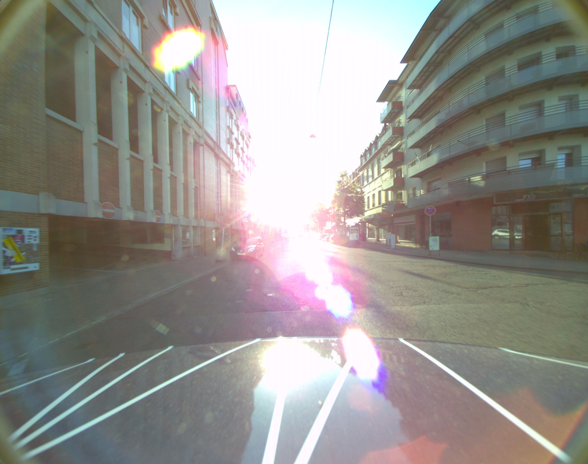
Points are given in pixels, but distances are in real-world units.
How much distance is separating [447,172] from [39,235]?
22.2 m

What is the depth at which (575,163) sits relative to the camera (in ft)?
38.1

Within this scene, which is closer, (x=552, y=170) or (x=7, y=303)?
(x=7, y=303)

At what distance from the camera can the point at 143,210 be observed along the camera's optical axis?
9167mm

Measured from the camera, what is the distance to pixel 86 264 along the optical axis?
9698 millimetres

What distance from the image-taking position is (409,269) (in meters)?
9.34

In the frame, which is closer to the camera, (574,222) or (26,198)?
(26,198)

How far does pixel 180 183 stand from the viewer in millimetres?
11773

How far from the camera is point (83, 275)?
26.1 ft

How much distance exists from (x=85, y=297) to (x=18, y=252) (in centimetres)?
179

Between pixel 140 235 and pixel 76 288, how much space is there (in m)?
16.1

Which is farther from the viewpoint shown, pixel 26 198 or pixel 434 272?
pixel 434 272

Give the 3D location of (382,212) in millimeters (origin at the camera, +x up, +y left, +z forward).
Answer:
(3154, -12374, 29309)

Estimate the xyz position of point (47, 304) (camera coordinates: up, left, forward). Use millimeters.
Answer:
(-1767, 6281, 5228)

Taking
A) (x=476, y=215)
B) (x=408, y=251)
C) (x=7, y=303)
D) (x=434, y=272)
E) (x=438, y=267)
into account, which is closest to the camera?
(x=7, y=303)

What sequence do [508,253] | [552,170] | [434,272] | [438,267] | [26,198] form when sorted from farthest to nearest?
[508,253]
[552,170]
[438,267]
[434,272]
[26,198]

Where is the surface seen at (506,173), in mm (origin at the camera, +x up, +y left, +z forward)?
(3498, -12170, 11905)

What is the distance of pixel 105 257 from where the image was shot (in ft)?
36.4

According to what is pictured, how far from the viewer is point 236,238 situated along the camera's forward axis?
3089 cm

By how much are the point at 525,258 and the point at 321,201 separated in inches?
1806

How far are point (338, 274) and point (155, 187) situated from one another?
9615 mm

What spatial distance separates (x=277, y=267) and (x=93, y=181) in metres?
7.54

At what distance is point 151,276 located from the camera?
8.48 meters
